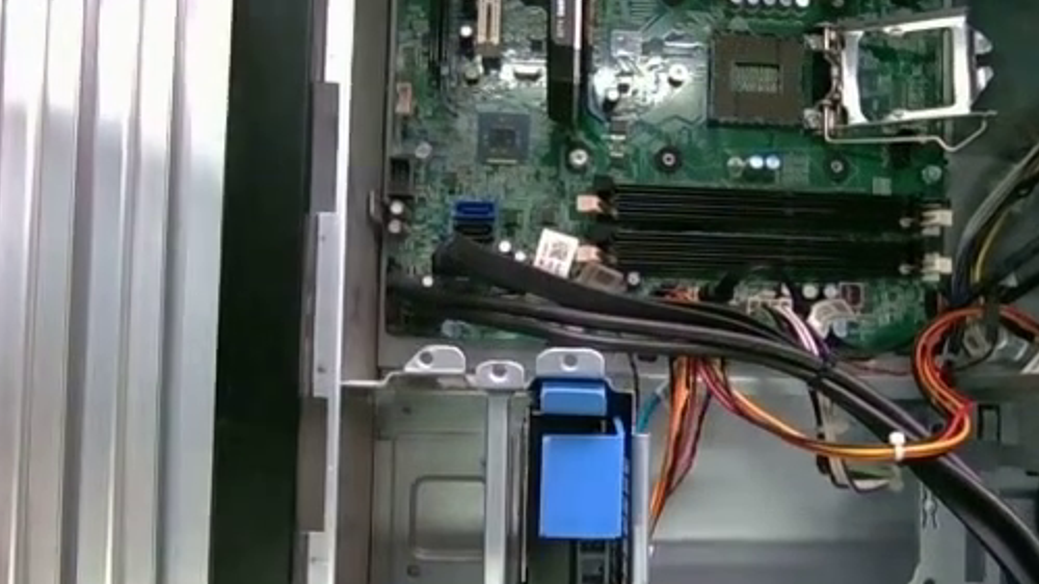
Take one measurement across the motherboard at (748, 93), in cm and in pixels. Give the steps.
True span: about 24.0 cm
Edge pixels: (395, 83), (941, 100)
Span in pixels = sqrt((941 - 395)^2 + (100 - 83)^2) = 546 px
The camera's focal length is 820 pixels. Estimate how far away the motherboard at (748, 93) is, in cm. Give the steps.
Depth = focal length * true span / span in pixels = 820 * 24.0 / 546 = 36.0 cm
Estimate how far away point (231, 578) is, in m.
0.185
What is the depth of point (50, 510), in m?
0.351
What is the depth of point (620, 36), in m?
0.358
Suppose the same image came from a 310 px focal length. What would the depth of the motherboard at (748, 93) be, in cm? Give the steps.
Depth = focal length * true span / span in pixels = 310 * 24.0 / 546 = 13.6 cm
